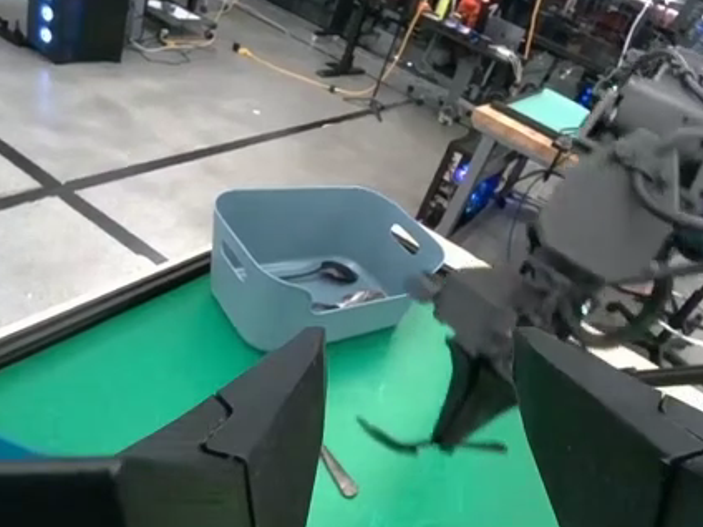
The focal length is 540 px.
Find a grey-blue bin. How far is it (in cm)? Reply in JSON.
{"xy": [284, 229], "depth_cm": 71.1}
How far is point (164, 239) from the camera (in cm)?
202.0
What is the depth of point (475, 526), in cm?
51.2
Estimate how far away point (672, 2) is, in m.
3.993
